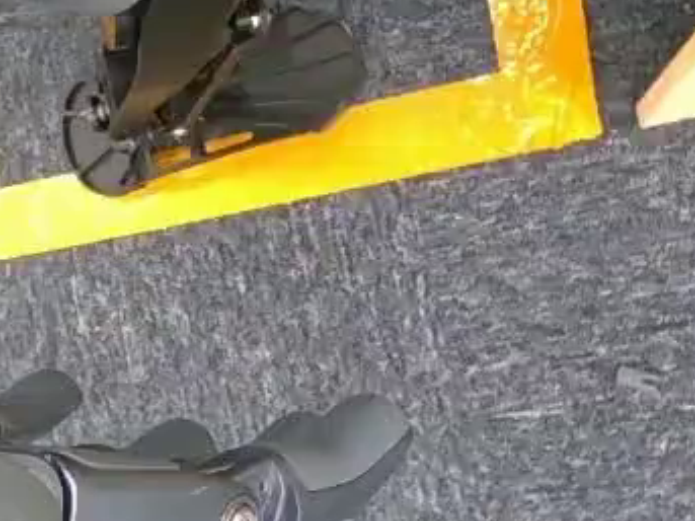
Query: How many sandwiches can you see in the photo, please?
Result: There are no sandwiches in view.
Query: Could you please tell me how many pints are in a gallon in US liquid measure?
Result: There are eight pints in one US gallon.
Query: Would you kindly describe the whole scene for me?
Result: The view looks down on a speckled grey floor that resembles carpet, with a band of bright yellow-orange tape running across the upper part. A black mechanical-looking item with a round part sits over the tape at the upper left, and dark grey parts, probably the gripper's, reach in from the lower left. Part of a pale orange item shows at the right edge.
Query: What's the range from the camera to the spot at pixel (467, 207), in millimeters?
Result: roughly 653mm
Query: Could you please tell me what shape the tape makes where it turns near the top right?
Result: It makes an L-shaped corner.
